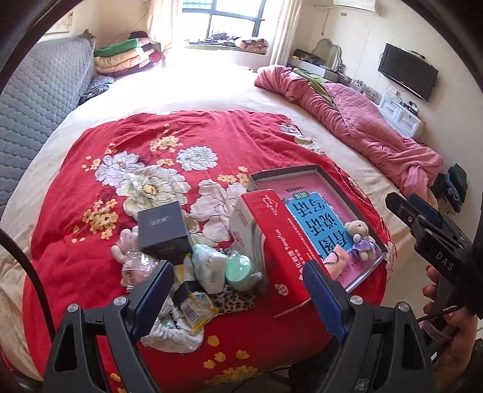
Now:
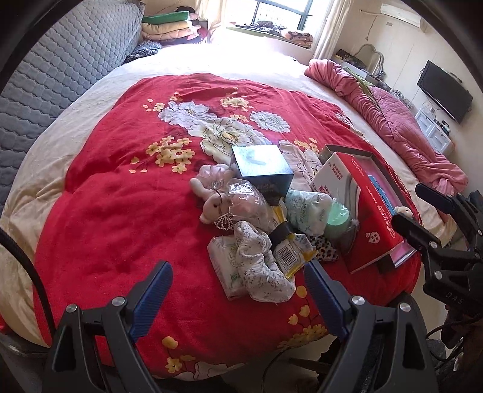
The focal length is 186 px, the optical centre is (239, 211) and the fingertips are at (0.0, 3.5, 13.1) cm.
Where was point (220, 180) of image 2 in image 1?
[132, 246]
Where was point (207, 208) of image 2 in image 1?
[124, 274]
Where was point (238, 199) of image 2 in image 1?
[132, 274]
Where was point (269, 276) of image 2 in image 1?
[166, 335]
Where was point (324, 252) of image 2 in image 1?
[232, 305]
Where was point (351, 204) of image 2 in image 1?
[257, 252]
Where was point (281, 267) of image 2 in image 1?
[188, 321]
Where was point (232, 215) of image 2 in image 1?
[131, 286]
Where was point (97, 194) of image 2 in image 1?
[52, 265]
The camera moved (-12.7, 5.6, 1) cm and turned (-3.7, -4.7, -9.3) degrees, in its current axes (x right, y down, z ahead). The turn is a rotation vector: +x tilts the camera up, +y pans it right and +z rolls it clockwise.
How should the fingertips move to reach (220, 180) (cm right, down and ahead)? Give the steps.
Match in image 1: (132, 246)
Lens distortion: too large to triangulate
Depth ≈ 26.1 cm
Right of the camera = (x − centre x) × depth ÷ focal length = (220 − 239) × 26.1 ÷ 186 = -2.7 cm
Down from the camera = (y − centre y) × depth ÷ focal length = (180 − 211) × 26.1 ÷ 186 = -4.4 cm
From the fingertips = (right, down, depth) − fingertips = (-2.7, -4.4, 26.1) − (0.0, 3.5, 13.1) = (-2.7, -7.9, 13.0) cm
Would closing now pinch that exact spot? no
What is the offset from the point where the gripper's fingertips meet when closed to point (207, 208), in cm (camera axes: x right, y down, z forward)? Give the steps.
Match in image 1: (124, 274)
Lens distortion: too large to triangulate
Depth ≈ 23.8 cm
Right of the camera = (x − centre x) × depth ÷ focal length = (207 − 239) × 23.8 ÷ 186 = -4.1 cm
Down from the camera = (y − centre y) × depth ÷ focal length = (208 − 211) × 23.8 ÷ 186 = -0.4 cm
From the fingertips = (right, down, depth) − fingertips = (-4.1, -0.4, 23.8) − (0.0, 3.5, 13.1) = (-4.1, -3.9, 10.7) cm
Would closing now pinch that exact spot? no
